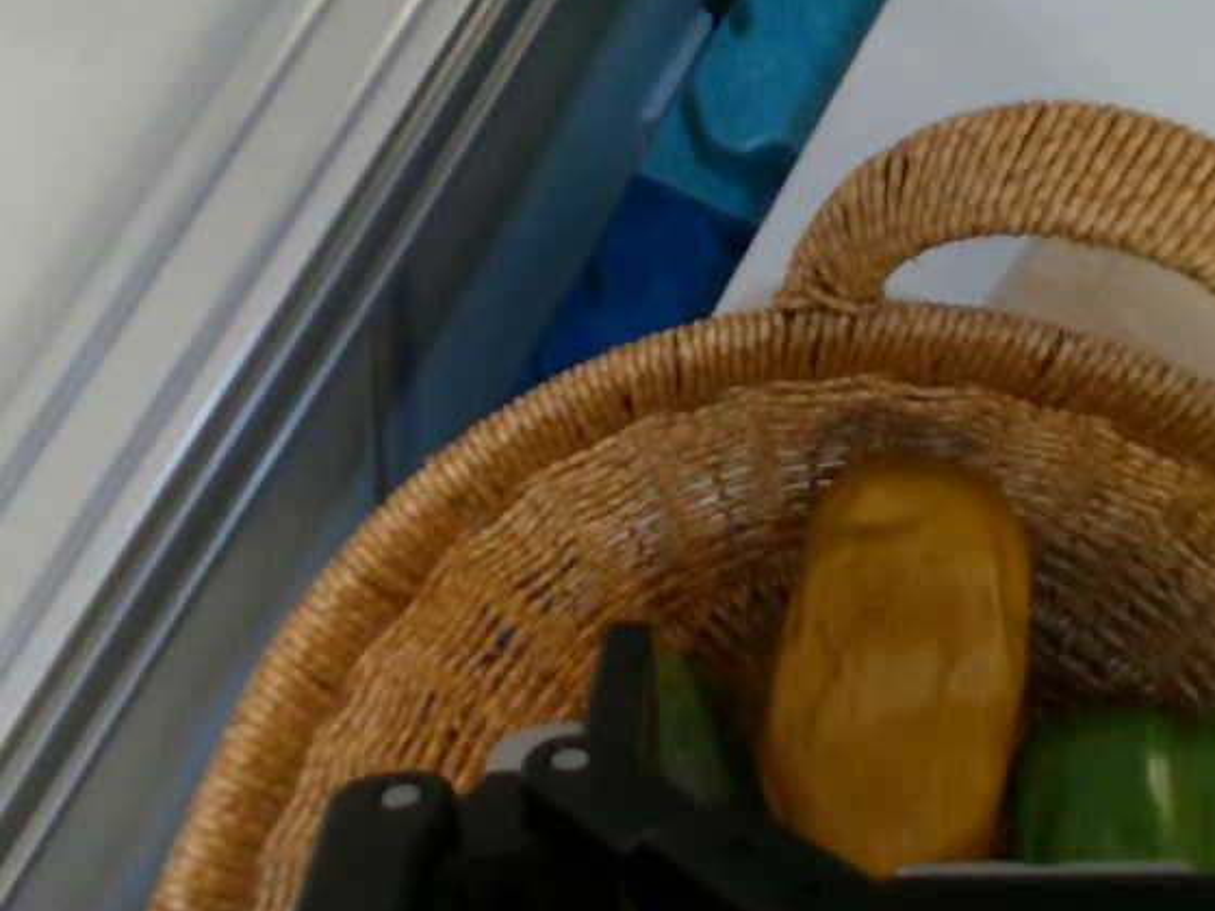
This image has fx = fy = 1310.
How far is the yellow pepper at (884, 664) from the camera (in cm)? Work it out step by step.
True size ~ 4.8 cm
Edge pixels: (780, 648), (1022, 687)
Size in the image = sqrt((1022 - 780)**2 + (687 - 648)**2) = 245 px
Distance from the camera = focal length * true size / size in the image = 1310 * 4.8 / 245 = 25.7 cm
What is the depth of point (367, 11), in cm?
45.3
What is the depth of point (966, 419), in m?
0.287
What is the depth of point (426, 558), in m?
0.276
